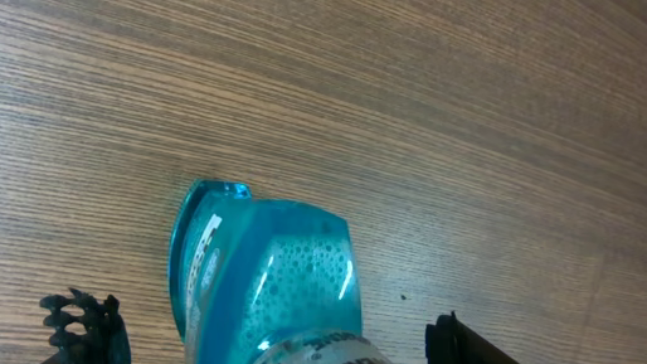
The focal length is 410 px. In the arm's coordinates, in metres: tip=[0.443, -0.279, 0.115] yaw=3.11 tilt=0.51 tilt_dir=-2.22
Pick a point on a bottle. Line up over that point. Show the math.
Bottle: pixel (262, 281)
Where the gripper would land: (279, 339)
Gap right in the image ~ -0.004 m
Gap up in the image ~ 0.015 m
Image right, in the arm's axes = (cos(yaw), sin(yaw)) = (cos(3.11), sin(3.11)) = (-1.000, 0.032)
Image up, in the arm's axes = (-sin(yaw), cos(yaw)) = (-0.032, -1.000)
Move = gap right * image right + gap up * image up = -0.004 * (-1.000, 0.032) + 0.015 * (-0.032, -1.000) = (0.004, -0.015) m
Target = tip + move = (0.443, -0.279) + (0.004, -0.015) = (0.447, -0.294) m
Length of the move = sqrt(0.004**2 + (-0.015)**2) = 0.016 m
Lined up before the move (within 0.02 m)? 0.016 < 0.02, so yes
